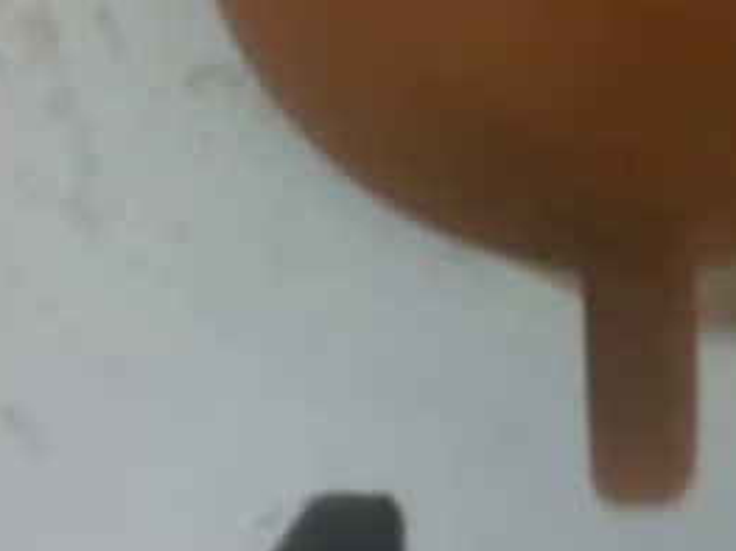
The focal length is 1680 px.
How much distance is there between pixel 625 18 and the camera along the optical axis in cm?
14.0

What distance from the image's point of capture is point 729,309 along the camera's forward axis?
20.8 centimetres

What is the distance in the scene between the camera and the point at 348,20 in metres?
0.149

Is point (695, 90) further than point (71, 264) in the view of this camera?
No

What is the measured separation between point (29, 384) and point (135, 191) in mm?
30

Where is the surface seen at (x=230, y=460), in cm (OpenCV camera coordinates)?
(-1.8, 2.4, 22.9)

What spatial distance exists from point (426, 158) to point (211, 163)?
2.94 inches

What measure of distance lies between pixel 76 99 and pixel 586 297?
0.306 feet

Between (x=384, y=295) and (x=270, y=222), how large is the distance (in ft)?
0.059

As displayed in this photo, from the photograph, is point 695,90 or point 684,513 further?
point 684,513

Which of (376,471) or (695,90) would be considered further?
(376,471)

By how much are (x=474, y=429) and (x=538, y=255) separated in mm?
64

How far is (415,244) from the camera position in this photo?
0.218 meters

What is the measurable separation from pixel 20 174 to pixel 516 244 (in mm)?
94

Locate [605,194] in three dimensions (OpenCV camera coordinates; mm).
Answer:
(21, -7, 149)

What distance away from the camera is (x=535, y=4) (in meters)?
0.141

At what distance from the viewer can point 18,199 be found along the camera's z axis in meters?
0.231

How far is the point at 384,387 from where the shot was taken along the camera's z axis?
0.222 metres

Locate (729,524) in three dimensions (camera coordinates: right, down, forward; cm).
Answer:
(4.6, 3.1, 21.3)

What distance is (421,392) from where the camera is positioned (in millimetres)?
221

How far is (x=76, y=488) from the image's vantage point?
234 mm
